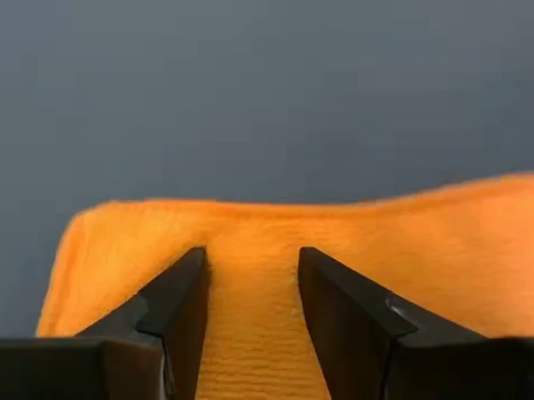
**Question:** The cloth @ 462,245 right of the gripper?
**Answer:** yep

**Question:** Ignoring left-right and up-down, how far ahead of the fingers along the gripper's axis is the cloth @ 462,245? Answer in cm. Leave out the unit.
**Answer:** 0.6

